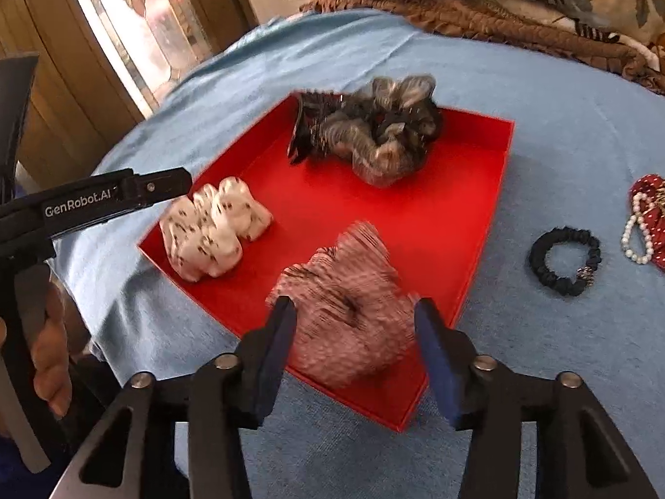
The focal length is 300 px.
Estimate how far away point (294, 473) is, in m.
0.12
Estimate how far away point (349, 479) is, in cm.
11.6
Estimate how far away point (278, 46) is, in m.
0.53
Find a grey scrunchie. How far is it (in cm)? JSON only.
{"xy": [387, 137], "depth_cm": 21.1}
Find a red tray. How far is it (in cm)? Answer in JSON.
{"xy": [456, 200], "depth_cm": 21.0}
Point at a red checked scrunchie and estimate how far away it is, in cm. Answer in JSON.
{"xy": [352, 304], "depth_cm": 14.4}
